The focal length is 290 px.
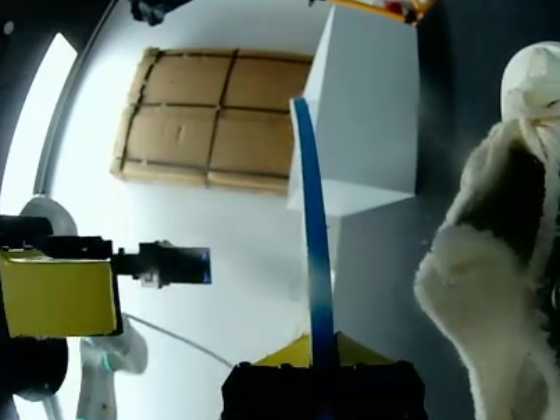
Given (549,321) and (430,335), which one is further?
(430,335)

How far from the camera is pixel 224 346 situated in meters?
1.489

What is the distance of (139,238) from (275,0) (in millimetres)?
1762

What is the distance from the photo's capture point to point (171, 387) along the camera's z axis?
143.1 centimetres

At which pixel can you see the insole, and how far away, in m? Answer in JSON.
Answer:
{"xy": [314, 278], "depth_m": 0.096}

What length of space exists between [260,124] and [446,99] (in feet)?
4.111

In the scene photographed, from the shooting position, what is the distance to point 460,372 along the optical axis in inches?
7.65

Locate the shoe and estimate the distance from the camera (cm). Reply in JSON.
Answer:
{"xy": [548, 305], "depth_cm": 5.9}

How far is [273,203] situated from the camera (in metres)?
1.564

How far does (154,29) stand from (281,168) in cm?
146.3

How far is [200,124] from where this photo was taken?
147.6 centimetres

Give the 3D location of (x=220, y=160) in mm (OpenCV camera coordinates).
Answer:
(-306, -249, 1457)

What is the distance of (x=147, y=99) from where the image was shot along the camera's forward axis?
1.505 meters

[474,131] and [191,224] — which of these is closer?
[474,131]

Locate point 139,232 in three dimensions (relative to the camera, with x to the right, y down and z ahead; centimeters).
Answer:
(-81.0, 11.7, 154.8)

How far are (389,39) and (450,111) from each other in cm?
17.7

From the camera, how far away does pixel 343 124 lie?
351 millimetres

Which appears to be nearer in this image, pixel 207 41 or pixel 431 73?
pixel 431 73

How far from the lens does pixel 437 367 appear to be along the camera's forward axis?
9.09 inches
